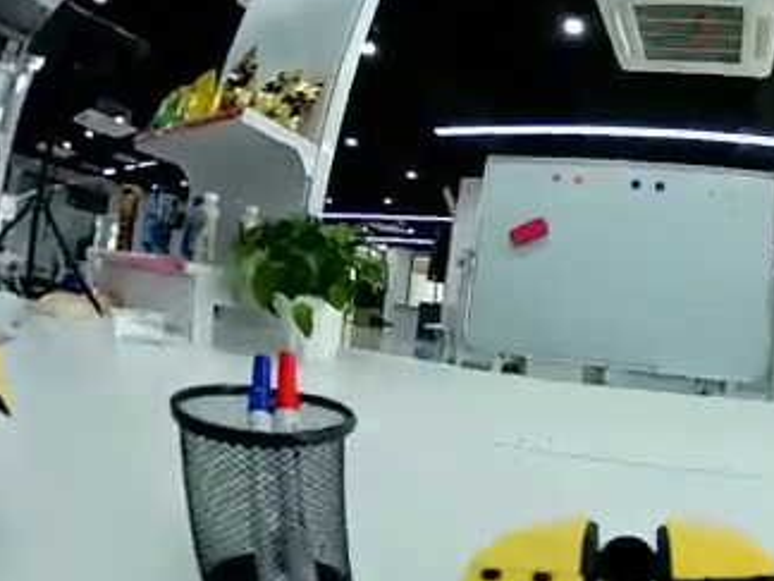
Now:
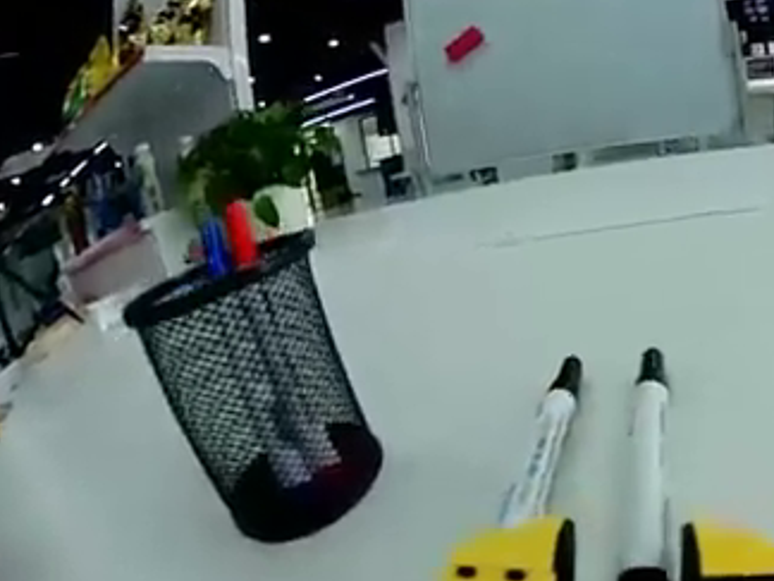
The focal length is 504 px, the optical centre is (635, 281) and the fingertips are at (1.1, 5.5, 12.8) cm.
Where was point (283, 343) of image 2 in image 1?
[302, 493]
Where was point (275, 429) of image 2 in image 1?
[272, 553]
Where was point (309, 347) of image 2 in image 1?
[322, 504]
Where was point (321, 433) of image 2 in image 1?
[310, 570]
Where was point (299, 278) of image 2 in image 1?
[332, 451]
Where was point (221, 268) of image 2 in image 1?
[264, 400]
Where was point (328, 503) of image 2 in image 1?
out of view
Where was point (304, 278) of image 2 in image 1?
[336, 452]
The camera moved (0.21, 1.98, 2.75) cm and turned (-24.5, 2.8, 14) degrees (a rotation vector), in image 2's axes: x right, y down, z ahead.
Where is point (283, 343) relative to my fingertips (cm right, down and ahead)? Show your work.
Same point in image 1: (302, 493)
Lens distortion: too large to triangulate
Estimated depth ~ 13.6 cm
Right of the camera ~ -11.7 cm
Down from the camera ~ 2.0 cm
From the fingertips = (right, down, depth) - fingertips = (-11.7, 2.0, 13.6) - (1.1, 5.5, 12.8) = (-12.8, -3.5, 0.8) cm
Is that point where the fingertips would close? no
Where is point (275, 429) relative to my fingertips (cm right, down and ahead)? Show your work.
Same point in image 1: (272, 553)
Lens distortion: too large to triangulate
Estimated depth ~ 13.3 cm
Right of the camera ~ -12.2 cm
Down from the camera ~ 5.0 cm
From the fingertips = (right, down, depth) - fingertips = (-12.2, 5.0, 13.3) - (1.1, 5.5, 12.8) = (-13.3, -0.5, 0.5) cm
Is that point where the fingertips would close? no
